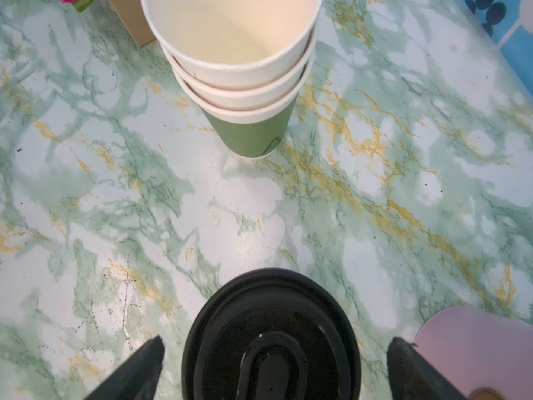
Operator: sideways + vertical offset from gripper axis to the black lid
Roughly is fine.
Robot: right: 0.00 meters / down: 0.02 meters
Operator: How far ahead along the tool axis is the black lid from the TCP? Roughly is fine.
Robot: 0.01 meters
